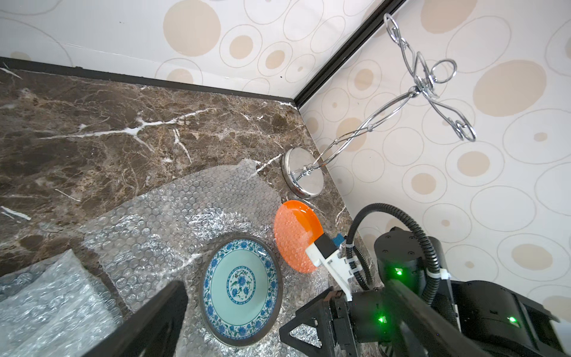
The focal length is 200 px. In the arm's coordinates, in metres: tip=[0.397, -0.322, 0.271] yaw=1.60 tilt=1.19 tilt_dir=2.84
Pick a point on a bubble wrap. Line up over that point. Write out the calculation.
Bubble wrap: pixel (155, 239)
Going straight down, the gripper lands at: (159, 314)
Offset right in the picture ≈ -0.033 m
Offset up in the picture ≈ 0.085 m
Picture right, in the arm's axes = (cos(yaw), sin(yaw)) = (cos(1.60), sin(1.60)) = (-0.029, 1.000)
Picture up, in the arm's axes = (-sin(yaw), cos(yaw)) = (-1.000, -0.029)
Move = offset right × picture right + offset up × picture up = -0.033 × (-0.029, 1.000) + 0.085 × (-1.000, -0.029) = (-0.084, -0.035) m
Target = tip + move = (0.397, -0.322) + (-0.084, -0.035) = (0.313, -0.357) m
Length of the move = √((-0.084)² + (-0.035)²) = 0.091 m
Lined up before moving (within 0.02 m)? 0.091 ≥ 0.02, so no
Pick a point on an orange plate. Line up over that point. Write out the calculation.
Orange plate: pixel (298, 229)
Going straight down, the gripper lands at: (159, 314)
Offset right in the picture ≈ 0.234 m
Offset up in the picture ≈ 0.157 m
Picture right, in the arm's axes = (cos(yaw), sin(yaw)) = (cos(1.60), sin(1.60)) = (-0.029, 1.000)
Picture up, in the arm's axes = (-sin(yaw), cos(yaw)) = (-1.000, -0.029)
Move = offset right × picture right + offset up × picture up = 0.234 × (-0.029, 1.000) + 0.157 × (-1.000, -0.029) = (-0.164, 0.229) m
Target = tip + move = (0.397, -0.322) + (-0.164, 0.229) = (0.233, -0.093) m
Length of the move = √((-0.164)² + 0.229²) = 0.282 m
Lined up before moving (within 0.02 m)? 0.282 ≥ 0.02, so no
